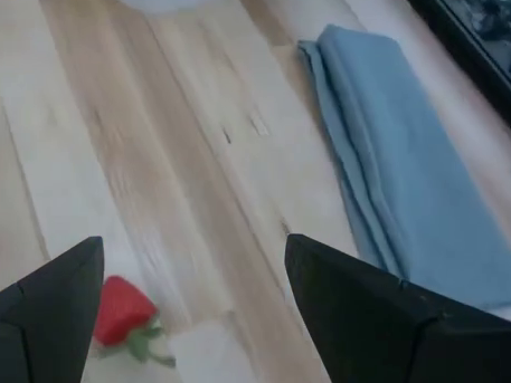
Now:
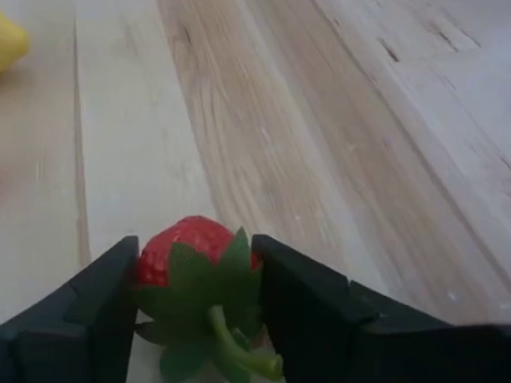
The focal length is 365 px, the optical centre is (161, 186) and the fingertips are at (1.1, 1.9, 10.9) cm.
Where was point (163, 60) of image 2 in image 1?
[83, 140]
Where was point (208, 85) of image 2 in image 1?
[119, 160]
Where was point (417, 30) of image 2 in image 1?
[241, 120]
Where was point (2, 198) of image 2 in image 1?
out of view
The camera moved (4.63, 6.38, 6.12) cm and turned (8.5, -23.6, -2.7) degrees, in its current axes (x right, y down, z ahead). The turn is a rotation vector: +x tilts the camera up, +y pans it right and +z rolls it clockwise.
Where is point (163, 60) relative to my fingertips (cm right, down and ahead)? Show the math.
In image 1: (83, 140)
Lens distortion: small
Without the rotation = (83, 140) rotated by (-8.5, 23.6, 2.7) degrees = (237, 195)
Shift in y = 195 - 60 = 135 px
Pixels from centre = 195 - 186 = 9 px
Depth = (focal length × move down - pixels from centre × move ahead) / shift = (365 × 6.38 - 9 × 6.12) / 135 = (2328.7 - 55.08) / 135 = 2273.62 / 135 = 16.8 cm
Right of the camera = (x - centre x) × depth / focal length = (163 - 161) × 16.8 / 365 = 0.1 cm
Down from the camera = (y - centre y) × depth / focal length = (60 - 186) × 16.8 / 365 = -5.8 cm
From the fingertips = (right, down, depth) - fingertips = (0.1, -5.8, 16.8) - (1.1, 1.9, 10.9) = (-1.0, -7.7, 5.9) cm
Between the fingers? no
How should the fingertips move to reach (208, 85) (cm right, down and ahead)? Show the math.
In image 1: (119, 160)
Lens distortion: small
Without the rotation = (119, 160) rotated by (-8.5, 23.6, 2.7) degrees = (273, 217)
Shift in y = 217 - 85 = 132 px
Pixels from centre = 217 - 186 = 31 px
Depth = (focal length × move down - pixels from centre × move ahead) / shift = (365 × 6.38 - 31 × 6.12) / 132 = (2328.7 - 189.72) / 132 = 2138.98 / 132 = 16.2 cm
Right of the camera = (x - centre x) × depth / focal length = (208 - 161) × 16.2 / 365 = 2.1 cm
Down from the camera = (y - centre y) × depth / focal length = (85 - 186) × 16.2 / 365 = -4.5 cm
From the fingertips = (right, down, depth) - fingertips = (2.1, -4.5, 16.2) - (1.1, 1.9, 10.9) = (1.0, -6.4, 5.3) cm
Between the fingers? no
